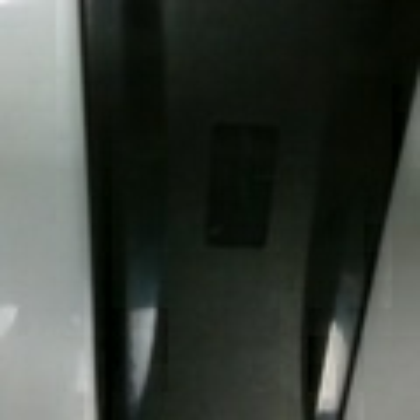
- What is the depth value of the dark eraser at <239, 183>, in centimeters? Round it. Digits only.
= 8
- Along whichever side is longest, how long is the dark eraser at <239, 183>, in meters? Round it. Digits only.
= 0.02
